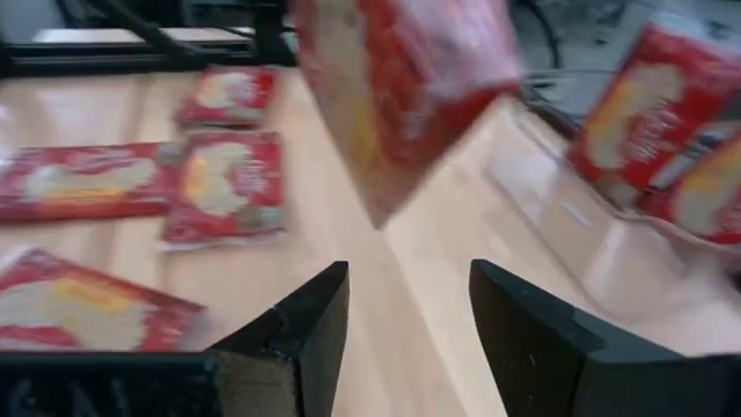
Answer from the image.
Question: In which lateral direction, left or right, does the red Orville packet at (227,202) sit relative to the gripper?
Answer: Relative to the gripper, the red Orville packet at (227,202) is on the left.

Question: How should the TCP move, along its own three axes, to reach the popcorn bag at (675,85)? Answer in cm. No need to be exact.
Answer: The hand-frame displacement from the fingertips to the popcorn bag at (675,85) is 28 cm right, 4 cm up and 28 cm forward.

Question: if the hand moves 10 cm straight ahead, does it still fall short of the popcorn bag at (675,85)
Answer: yes

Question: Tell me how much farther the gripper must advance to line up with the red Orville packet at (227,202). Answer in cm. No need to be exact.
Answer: The gripper's remaining advance to be level with the red Orville packet at (227,202) is 23 cm.

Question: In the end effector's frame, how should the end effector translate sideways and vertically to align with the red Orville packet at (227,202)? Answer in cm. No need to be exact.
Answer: In gripper coordinates, pointing the fingers straight at the red Orville packet at (227,202) calls for a shift of 15 cm left and 6 cm down.

